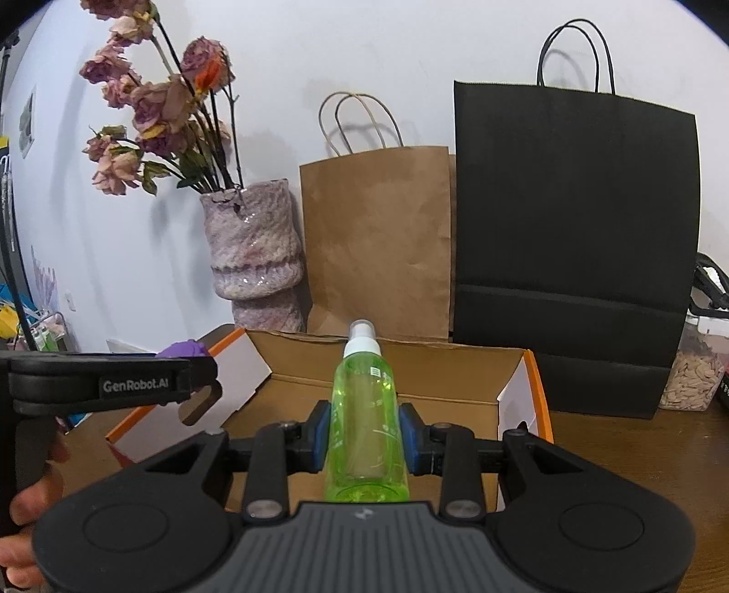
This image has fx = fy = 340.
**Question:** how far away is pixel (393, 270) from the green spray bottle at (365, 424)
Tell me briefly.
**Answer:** Straight line: 28 centimetres.

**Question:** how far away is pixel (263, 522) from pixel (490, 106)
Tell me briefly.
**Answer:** Straight line: 33 centimetres.

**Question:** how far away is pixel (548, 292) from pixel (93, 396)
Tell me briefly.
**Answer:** Straight line: 33 centimetres.

